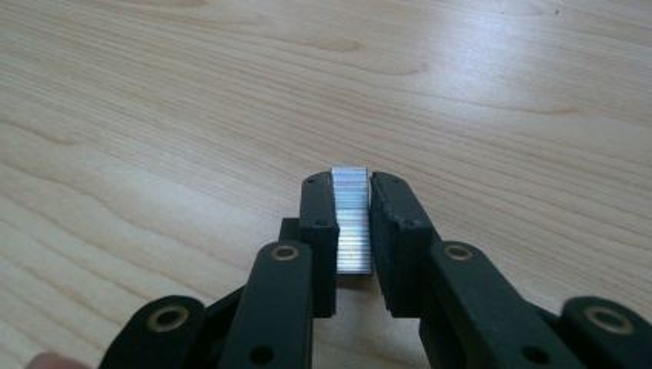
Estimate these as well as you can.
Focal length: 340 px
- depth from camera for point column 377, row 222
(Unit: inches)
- ~3.4 in.
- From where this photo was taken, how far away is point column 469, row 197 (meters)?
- ~0.122 m.
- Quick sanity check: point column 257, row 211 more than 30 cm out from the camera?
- No.
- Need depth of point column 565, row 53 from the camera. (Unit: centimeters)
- ~15.8 cm.
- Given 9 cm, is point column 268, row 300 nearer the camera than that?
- Yes.
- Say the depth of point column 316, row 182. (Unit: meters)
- ~0.093 m.
